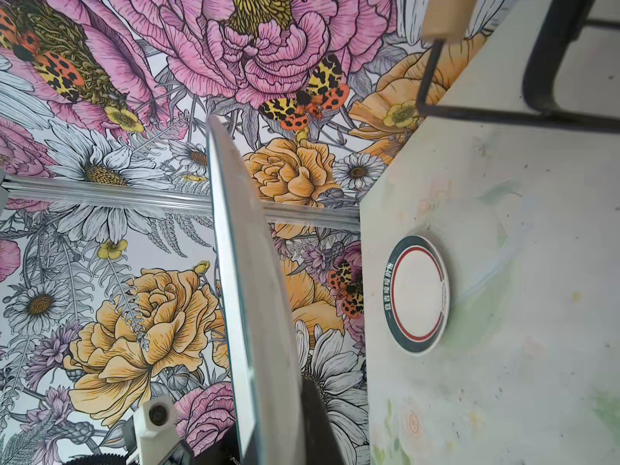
Input: From this vantage point, how far off is the surface at [14, 324]? A rough figure will do.
Output: around 54 centimetres
Input: What's the camera depth reading for the surface at [502, 338]? A rough figure will do.
Output: around 29 centimetres
Input: From the camera's point of view, is the surface at [54, 137] or the surface at [69, 262] farther away?
Output: the surface at [69, 262]
Input: The surface at [598, 216] is how far from the camera? A rough figure will do.
Output: around 23 centimetres
Input: ok so the surface at [563, 201] and the surface at [188, 241], which one is further away from the camera in this shot
Output: the surface at [188, 241]
